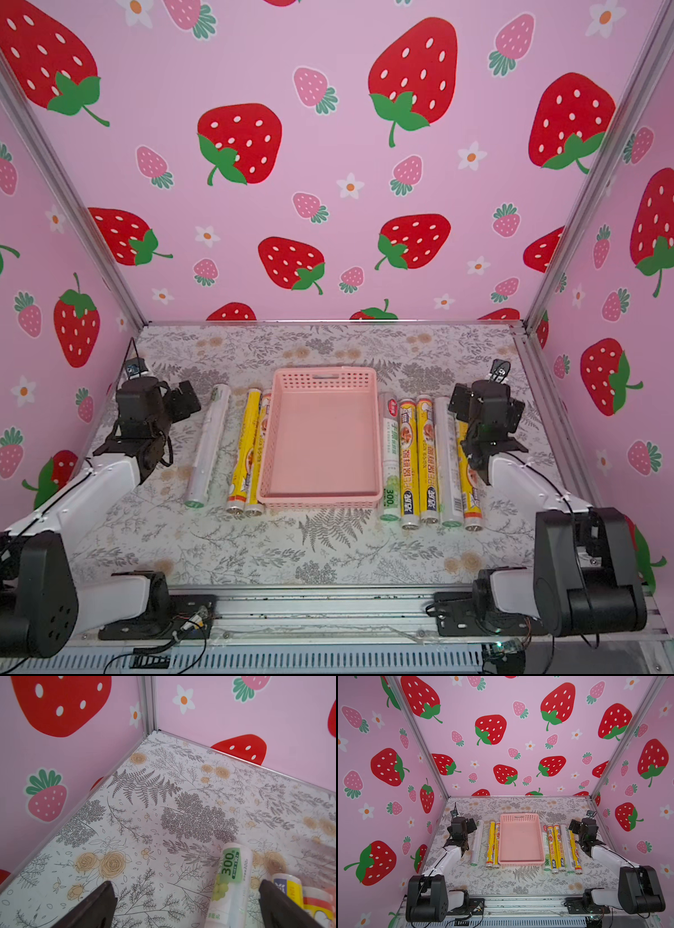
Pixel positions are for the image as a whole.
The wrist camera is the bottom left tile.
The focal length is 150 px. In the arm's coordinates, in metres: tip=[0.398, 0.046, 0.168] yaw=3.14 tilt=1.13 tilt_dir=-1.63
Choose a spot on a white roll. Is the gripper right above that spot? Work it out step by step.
White roll: at (231, 884)
Spot straight below the gripper: (176, 907)
Error right in the image ≈ 0.072 m
Error up in the image ≈ 0.022 m
Image right, in the arm's axes = (cos(yaw), sin(yaw)) = (cos(3.14), sin(3.14)) = (-1.000, 0.002)
Image up, in the arm's axes = (-sin(yaw), cos(yaw)) = (-0.002, -1.000)
Move = error right * image right + error up * image up = 0.072 * (-1.000, 0.002) + 0.022 * (-0.002, -1.000) = (-0.072, -0.022) m
Goal = tip + move = (0.398, 0.046) + (-0.072, -0.022) = (0.326, 0.024) m
Length of the move = sqrt((-0.072)^2 + (-0.022)^2) = 0.075 m
Lined up (within 0.02 m)? 0.075 >= 0.02, so no
